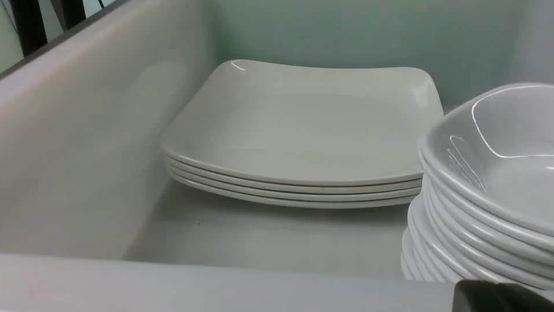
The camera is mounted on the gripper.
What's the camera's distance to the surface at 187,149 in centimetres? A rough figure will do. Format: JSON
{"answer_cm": 45}

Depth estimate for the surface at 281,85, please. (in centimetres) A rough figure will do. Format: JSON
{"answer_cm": 55}

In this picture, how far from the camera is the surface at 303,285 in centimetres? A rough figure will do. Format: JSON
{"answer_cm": 15}

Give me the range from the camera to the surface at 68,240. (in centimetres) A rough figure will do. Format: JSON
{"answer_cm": 34}

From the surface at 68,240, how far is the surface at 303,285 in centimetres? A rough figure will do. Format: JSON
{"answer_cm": 23}

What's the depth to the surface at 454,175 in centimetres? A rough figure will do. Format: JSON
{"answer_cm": 22}

